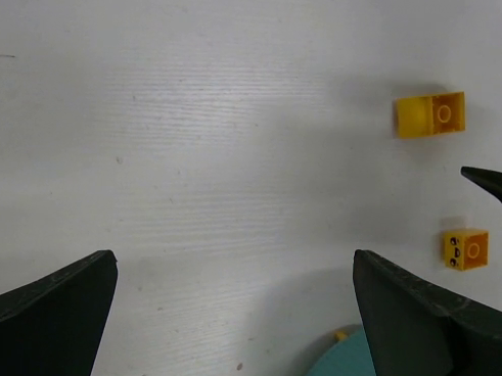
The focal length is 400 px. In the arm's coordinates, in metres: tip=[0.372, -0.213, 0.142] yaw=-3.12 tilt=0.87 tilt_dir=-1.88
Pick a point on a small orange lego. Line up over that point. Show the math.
Small orange lego: at (434, 113)
Spot straight below the gripper: (169, 226)
Error right in the picture ≈ 0.207 m
Error up in the picture ≈ 0.083 m
Picture right, in the arm's axes = (cos(yaw), sin(yaw)) = (cos(-3.12), sin(-3.12)) = (-1.000, -0.022)
Picture up, in the arm's axes = (-sin(yaw), cos(yaw)) = (0.022, -1.000)
Move = error right × picture right + error up × picture up = 0.207 × (-1.000, -0.022) + 0.083 × (0.022, -1.000) = (-0.205, -0.088) m
Target = tip + move = (0.372, -0.213) + (-0.205, -0.088) = (0.167, -0.301) m
Distance to move = √((-0.205)² + (-0.088)²) = 0.223 m
Lined up before the move (within 0.02 m)? 0.223 ≥ 0.02, so no
